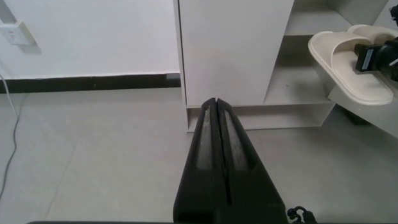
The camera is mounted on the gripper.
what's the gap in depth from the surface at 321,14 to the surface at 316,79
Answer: about 102 mm
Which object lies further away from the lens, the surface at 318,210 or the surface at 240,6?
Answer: the surface at 318,210
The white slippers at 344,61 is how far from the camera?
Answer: about 361 mm
